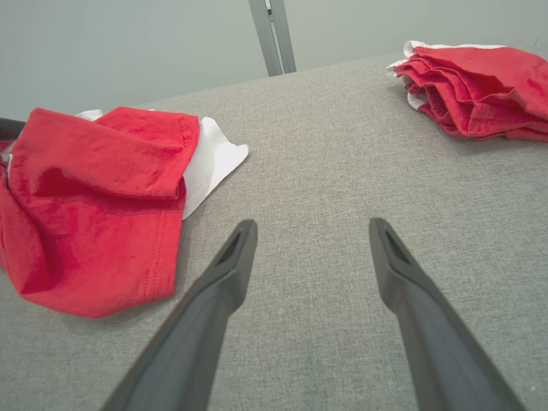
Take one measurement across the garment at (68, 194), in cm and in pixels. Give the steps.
True size ≈ 13.9 cm
Opposite edges: (50, 308), (81, 119)
Size in the image = √((81 − 50)² + (308 − 119)²) = 192 px
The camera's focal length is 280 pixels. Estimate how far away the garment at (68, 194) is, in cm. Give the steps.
Depth = focal length × true size ÷ size in the image = 280 × 13.9 ÷ 192 = 20.3 cm
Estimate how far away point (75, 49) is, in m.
0.67
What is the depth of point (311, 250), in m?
0.20
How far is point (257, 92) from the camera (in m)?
0.40
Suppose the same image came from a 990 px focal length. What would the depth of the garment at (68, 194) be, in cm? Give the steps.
Depth = focal length × true size ÷ size in the image = 990 × 13.9 ÷ 192 = 71.7 cm
